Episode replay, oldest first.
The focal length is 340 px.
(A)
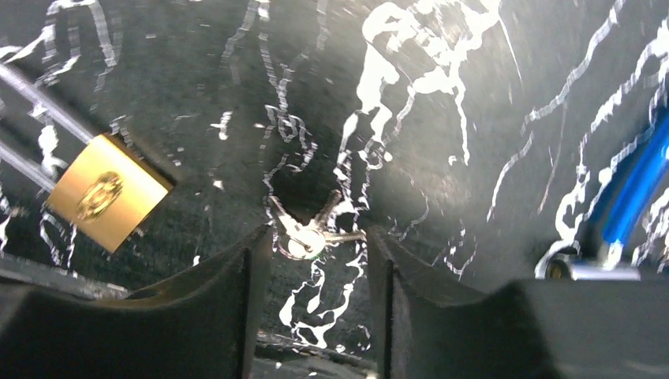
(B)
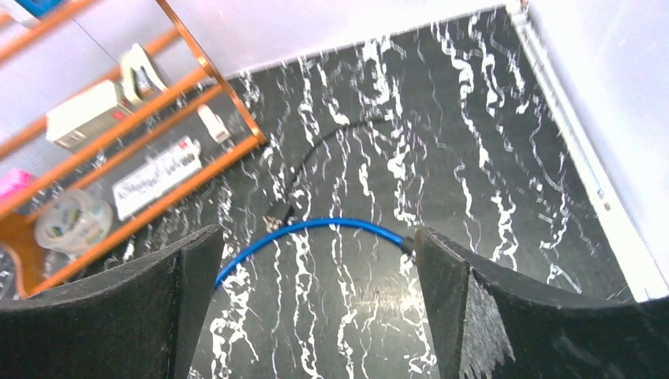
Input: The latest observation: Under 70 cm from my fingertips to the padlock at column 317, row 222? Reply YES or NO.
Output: YES
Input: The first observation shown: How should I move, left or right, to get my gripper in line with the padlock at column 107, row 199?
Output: left
